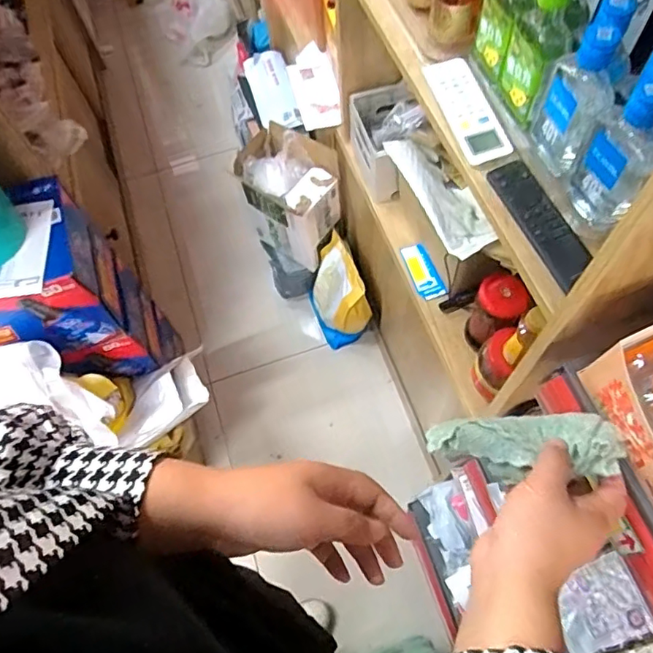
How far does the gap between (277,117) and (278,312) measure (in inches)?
20.36

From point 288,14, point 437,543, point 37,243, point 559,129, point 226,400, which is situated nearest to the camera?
point 559,129

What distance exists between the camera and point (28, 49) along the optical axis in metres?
1.159

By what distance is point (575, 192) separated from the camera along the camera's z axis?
50.1cm

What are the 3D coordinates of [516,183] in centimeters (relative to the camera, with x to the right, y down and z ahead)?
(18.1, -13.6, 51.5)

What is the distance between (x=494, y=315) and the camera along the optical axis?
0.722 m

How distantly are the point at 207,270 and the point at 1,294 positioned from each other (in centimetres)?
86.4

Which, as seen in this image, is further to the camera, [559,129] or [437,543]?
[437,543]

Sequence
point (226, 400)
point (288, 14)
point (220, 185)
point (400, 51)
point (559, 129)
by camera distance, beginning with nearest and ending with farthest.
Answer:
point (559, 129) → point (400, 51) → point (288, 14) → point (226, 400) → point (220, 185)

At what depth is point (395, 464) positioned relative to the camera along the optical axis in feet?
4.501

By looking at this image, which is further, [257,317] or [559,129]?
[257,317]

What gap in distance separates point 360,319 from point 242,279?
0.443 m

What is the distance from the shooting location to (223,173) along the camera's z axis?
186.3 cm

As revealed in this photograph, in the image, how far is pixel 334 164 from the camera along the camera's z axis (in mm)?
1252

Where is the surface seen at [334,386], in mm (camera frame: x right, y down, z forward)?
(21, 161, 1448)

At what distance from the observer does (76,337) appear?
1004mm

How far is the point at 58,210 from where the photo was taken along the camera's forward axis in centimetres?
91.8

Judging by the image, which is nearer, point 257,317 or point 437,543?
point 437,543

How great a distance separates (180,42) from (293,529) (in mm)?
2126

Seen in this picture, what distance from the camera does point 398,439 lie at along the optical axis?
138.7 cm

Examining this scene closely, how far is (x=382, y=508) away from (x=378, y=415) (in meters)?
1.037

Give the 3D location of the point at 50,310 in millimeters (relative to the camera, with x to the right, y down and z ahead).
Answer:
(-466, -27, 915)

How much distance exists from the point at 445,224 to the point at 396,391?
742mm
